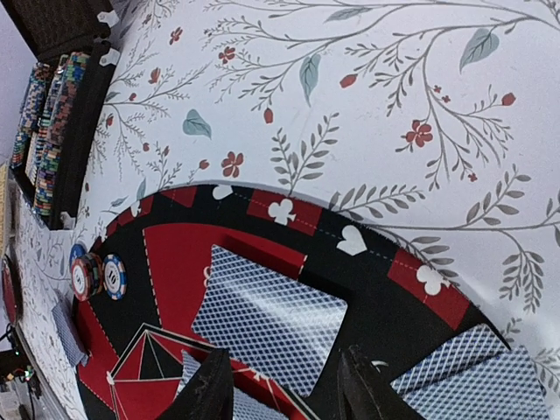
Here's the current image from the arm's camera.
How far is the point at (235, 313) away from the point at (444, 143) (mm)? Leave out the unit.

144

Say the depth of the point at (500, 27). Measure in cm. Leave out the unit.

10.7

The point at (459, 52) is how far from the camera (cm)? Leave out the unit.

11.9

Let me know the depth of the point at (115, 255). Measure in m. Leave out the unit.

0.231

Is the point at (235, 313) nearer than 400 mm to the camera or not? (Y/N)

Y.

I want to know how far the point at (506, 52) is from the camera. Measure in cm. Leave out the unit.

10.7

